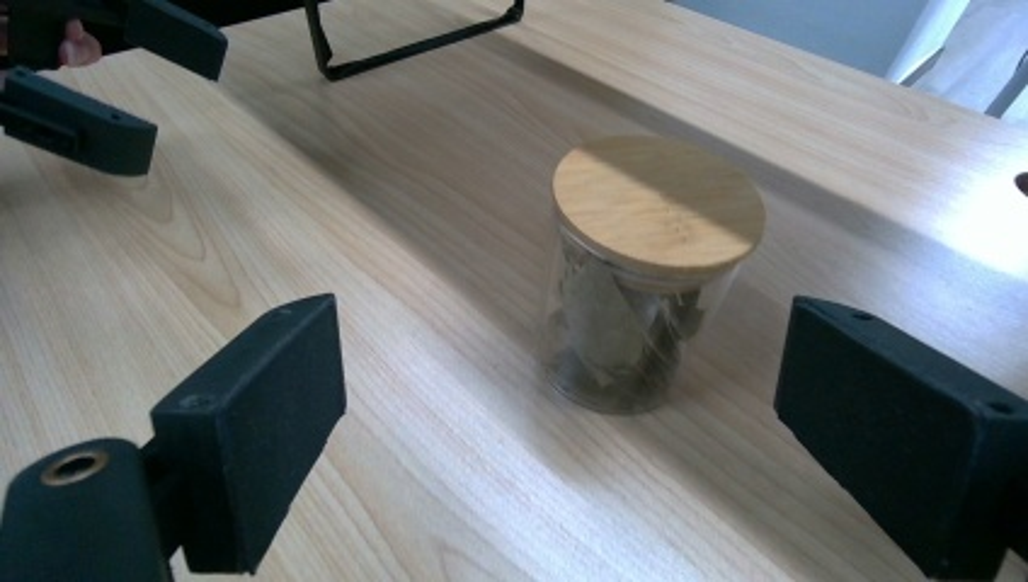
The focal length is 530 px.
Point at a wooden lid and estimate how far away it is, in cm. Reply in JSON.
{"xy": [658, 204], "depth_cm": 16.4}
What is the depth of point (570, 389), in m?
0.21
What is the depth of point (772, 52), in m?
0.45
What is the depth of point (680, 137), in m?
0.35
